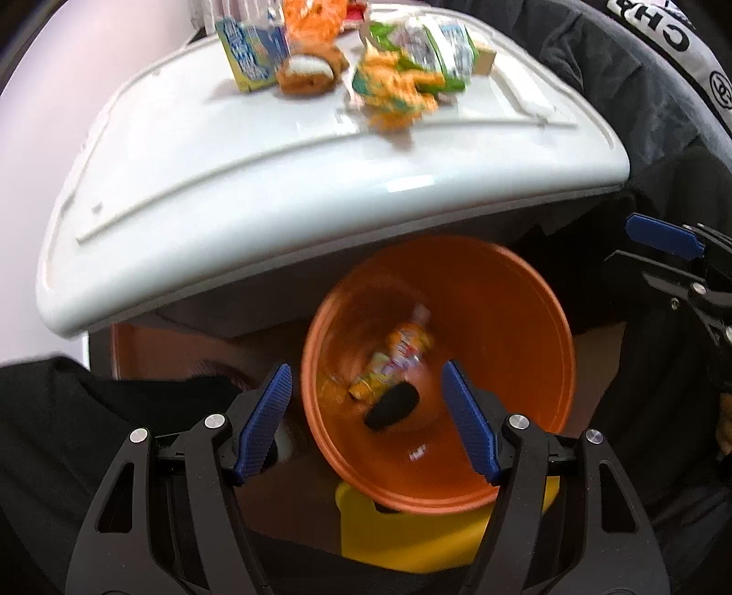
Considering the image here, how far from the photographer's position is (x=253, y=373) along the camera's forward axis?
446 millimetres

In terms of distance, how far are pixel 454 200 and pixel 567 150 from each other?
0.144m

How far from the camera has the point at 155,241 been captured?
132 millimetres

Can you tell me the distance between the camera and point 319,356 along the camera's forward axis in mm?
206

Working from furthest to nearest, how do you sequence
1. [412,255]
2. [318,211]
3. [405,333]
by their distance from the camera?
[405,333]
[412,255]
[318,211]

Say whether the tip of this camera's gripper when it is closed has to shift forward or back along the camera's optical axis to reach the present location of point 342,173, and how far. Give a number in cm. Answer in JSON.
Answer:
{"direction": "forward", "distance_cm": 2.1}

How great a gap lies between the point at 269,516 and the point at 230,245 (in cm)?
50.7

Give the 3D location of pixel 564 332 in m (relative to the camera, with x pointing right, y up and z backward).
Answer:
(0.182, -0.032, -0.213)

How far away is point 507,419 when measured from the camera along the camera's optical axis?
0.074 metres

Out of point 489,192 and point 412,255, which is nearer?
point 489,192

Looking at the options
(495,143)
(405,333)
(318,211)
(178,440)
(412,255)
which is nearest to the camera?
(178,440)

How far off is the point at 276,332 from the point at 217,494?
439 mm

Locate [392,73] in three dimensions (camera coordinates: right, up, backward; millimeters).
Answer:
(17, 151, -145)

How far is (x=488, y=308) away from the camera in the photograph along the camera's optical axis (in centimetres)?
30.0

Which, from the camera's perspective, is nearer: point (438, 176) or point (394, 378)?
point (438, 176)

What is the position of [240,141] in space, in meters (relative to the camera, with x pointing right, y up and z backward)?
(-0.090, 0.111, -0.163)

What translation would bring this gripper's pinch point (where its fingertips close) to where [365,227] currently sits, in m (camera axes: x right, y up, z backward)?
(-0.001, 0.072, -0.019)

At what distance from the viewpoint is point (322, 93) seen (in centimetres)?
18.0

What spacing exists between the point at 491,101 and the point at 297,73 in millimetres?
167

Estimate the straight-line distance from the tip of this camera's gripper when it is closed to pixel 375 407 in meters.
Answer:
0.273

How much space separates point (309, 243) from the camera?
14.5cm

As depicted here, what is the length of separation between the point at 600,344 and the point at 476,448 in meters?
0.525

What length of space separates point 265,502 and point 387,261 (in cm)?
47.5

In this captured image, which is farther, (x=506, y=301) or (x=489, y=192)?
(x=506, y=301)

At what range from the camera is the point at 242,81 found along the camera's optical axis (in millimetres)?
179

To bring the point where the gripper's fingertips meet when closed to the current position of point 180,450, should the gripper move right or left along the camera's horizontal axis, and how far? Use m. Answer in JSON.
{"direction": "left", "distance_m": 0.057}

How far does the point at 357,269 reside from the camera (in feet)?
0.718
